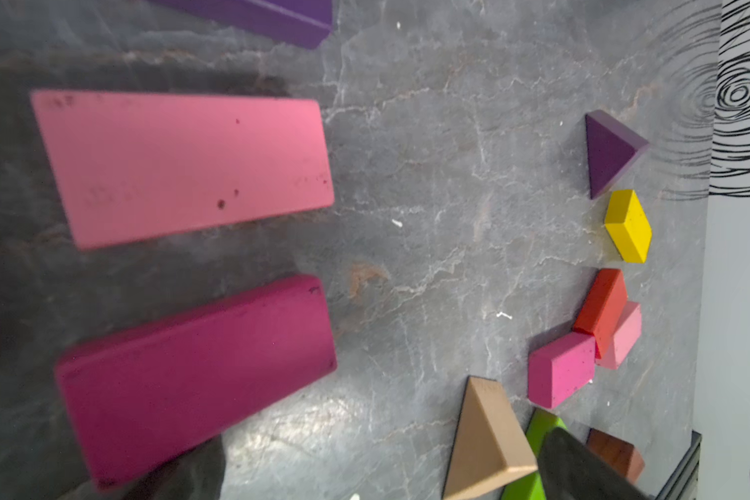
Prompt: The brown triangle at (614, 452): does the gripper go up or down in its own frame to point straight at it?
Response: down

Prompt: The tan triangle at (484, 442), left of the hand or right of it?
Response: right

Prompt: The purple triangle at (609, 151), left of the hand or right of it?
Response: right

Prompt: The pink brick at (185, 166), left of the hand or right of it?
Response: left

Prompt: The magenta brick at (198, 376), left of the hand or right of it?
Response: left

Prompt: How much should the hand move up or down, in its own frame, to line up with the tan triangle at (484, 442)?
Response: down by 5.3 cm

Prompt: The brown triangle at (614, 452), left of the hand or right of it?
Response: right

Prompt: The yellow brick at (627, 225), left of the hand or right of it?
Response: right

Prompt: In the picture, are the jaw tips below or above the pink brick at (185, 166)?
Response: below

